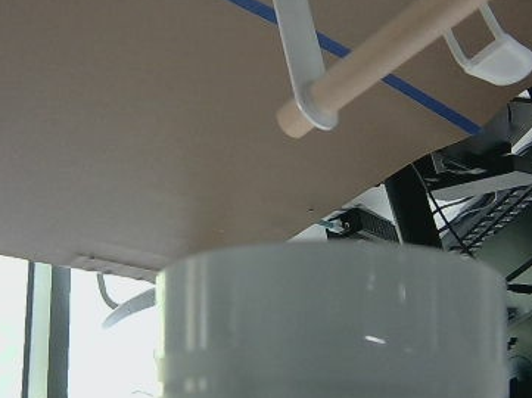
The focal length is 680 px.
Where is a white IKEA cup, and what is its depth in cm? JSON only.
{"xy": [336, 376], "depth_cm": 9.9}
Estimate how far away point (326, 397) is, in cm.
9.9
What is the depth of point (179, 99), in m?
0.500
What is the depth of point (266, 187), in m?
0.626
